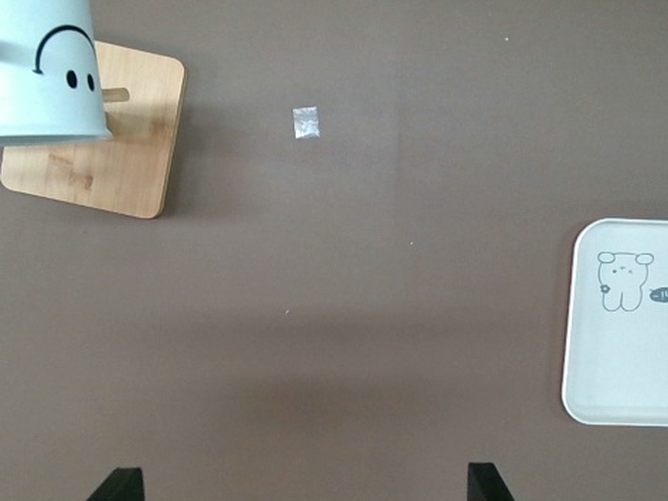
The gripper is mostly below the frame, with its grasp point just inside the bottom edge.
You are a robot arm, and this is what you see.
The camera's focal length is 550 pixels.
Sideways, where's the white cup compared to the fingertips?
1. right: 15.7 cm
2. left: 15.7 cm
2.
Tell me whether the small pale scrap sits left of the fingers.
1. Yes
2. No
1.
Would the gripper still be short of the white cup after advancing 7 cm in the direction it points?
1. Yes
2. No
1.
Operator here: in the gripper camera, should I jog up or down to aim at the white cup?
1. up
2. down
1.
